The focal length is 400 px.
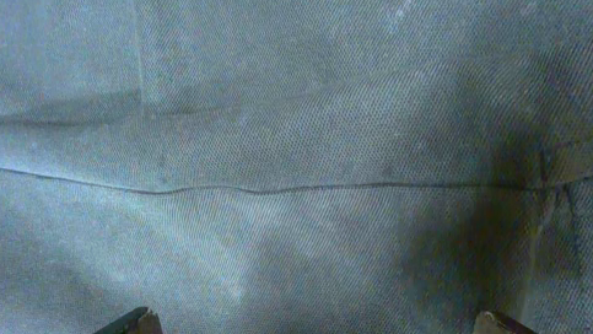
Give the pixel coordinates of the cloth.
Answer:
(319, 124)

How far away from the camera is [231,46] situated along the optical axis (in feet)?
0.429

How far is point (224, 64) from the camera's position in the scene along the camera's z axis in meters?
0.132

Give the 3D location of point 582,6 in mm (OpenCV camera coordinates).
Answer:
(69, -39, 94)

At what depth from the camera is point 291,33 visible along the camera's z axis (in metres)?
0.123

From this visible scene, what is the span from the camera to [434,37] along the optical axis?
0.353 ft

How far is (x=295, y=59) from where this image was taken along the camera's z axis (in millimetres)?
123

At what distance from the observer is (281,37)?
12.4cm

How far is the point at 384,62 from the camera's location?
11.3 cm

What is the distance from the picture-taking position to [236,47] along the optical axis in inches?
5.13
